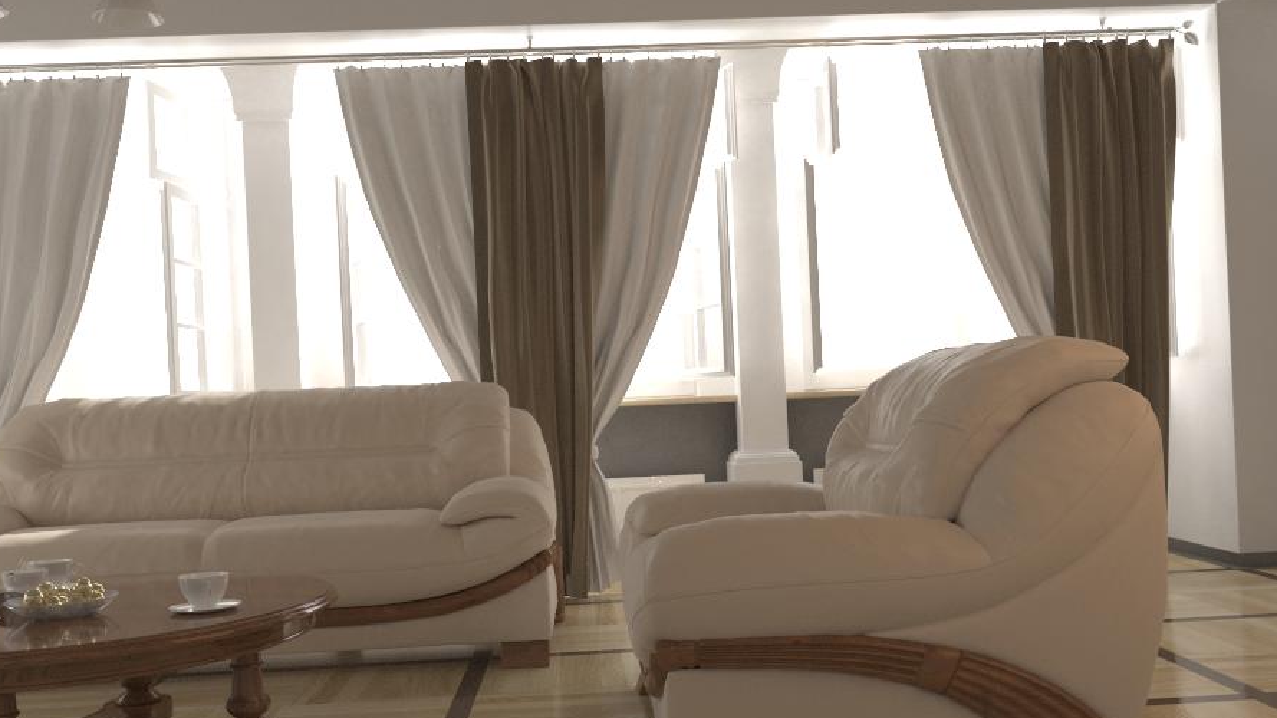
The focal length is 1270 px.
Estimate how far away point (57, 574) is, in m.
3.126
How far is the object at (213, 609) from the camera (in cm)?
274.4
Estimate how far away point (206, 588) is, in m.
2.704
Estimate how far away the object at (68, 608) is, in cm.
275.3
